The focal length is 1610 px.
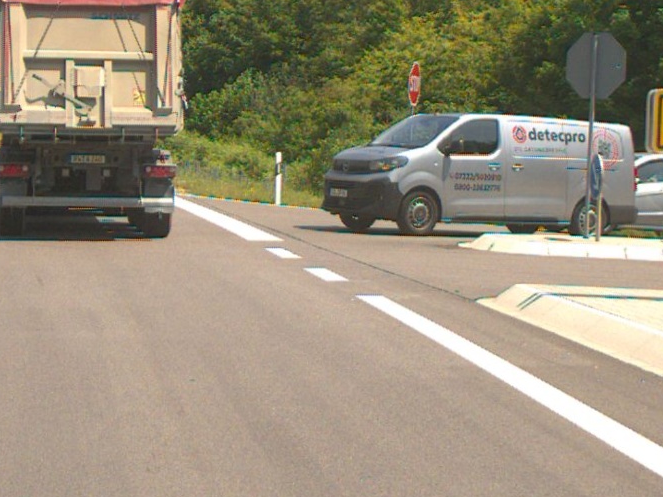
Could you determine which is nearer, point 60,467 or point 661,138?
point 60,467

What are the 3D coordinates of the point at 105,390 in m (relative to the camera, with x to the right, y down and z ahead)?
(-1.31, 0.79, 9.39)

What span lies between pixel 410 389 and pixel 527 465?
209 centimetres

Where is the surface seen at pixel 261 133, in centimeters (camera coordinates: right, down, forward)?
(-240, -380, 5603)

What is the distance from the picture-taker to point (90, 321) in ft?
41.2

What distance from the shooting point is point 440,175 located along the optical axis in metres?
25.1

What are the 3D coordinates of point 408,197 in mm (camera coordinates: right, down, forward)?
(1153, -743, 24854)

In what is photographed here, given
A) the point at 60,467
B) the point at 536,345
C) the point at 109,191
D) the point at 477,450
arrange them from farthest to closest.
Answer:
the point at 109,191
the point at 536,345
the point at 477,450
the point at 60,467

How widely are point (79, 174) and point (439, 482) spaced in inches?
670

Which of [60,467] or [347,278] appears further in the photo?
[347,278]

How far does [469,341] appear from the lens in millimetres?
11896

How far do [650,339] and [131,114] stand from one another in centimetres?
1056

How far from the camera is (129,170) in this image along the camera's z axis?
71.6 feet

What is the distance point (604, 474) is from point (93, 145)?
14.8 meters

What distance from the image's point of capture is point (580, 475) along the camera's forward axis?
7.51m

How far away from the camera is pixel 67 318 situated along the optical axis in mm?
12841

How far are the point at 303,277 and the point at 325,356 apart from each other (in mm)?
5872

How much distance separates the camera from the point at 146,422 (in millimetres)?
8455

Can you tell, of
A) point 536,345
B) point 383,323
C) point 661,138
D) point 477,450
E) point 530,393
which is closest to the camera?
point 477,450

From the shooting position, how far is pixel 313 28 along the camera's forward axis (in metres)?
73.1

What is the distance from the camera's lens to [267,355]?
10978mm

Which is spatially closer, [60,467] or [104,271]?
[60,467]

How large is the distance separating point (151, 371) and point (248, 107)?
55.1m
